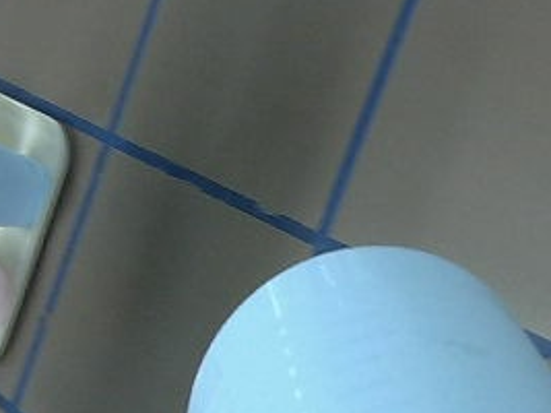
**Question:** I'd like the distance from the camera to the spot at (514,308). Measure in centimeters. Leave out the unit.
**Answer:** 51.4

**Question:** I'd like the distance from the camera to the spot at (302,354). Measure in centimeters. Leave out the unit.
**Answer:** 13.6

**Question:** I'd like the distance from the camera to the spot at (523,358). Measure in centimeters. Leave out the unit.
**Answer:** 13.7

